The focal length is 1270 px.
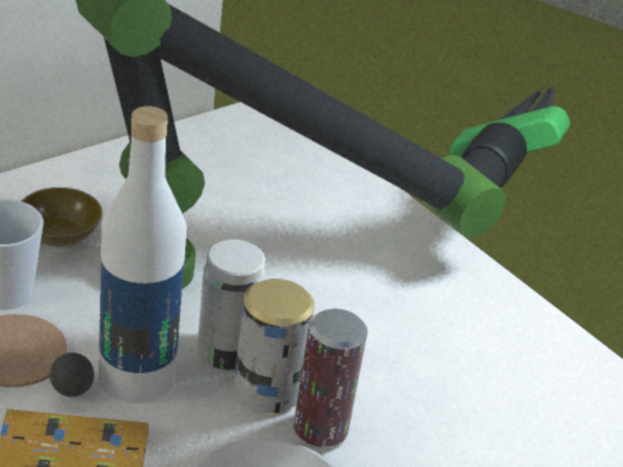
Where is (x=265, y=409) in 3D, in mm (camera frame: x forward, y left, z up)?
(1209, 44, -168)

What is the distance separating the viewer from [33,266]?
127.9 cm

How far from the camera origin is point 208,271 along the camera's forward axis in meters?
1.201

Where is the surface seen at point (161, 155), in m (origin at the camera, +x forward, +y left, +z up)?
(1.074, 0.128, 0.067)

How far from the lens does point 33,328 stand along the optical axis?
1.269m

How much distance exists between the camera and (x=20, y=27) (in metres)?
1.577

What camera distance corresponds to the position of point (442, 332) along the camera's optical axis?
1349 millimetres

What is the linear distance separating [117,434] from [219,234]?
0.348 meters

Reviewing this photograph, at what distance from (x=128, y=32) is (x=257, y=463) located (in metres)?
0.407

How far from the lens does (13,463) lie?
111.2cm

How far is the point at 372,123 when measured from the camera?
128.3 cm

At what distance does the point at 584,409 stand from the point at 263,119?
0.594m

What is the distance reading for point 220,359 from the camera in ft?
4.086

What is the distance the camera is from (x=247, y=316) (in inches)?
45.69

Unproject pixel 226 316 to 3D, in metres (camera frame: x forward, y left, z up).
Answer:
(1.212, 0.081, -0.080)
